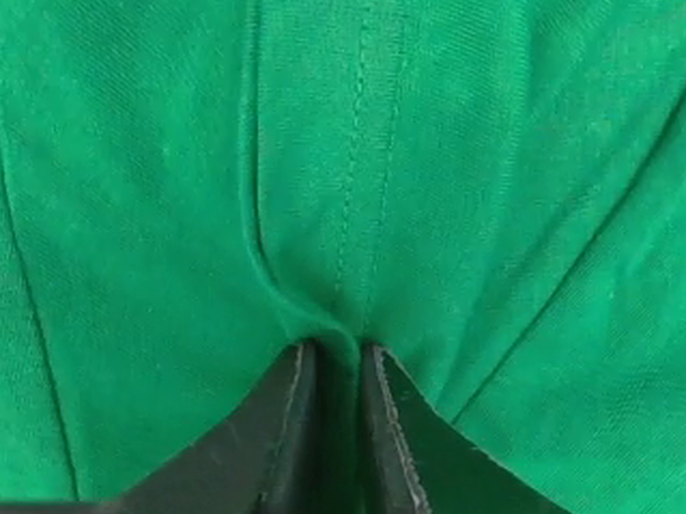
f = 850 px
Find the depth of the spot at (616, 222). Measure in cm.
Roughly 14.8 centimeters from the viewpoint.
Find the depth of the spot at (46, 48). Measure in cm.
Roughly 13.2 centimeters from the viewpoint.
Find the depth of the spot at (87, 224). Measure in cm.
Roughly 14.2 centimeters from the viewpoint.
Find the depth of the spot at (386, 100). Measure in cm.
Roughly 13.6 centimeters from the viewpoint.
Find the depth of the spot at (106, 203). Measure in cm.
Roughly 14.1 centimeters from the viewpoint.
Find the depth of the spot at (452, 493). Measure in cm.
Roughly 8.2 centimeters from the viewpoint.
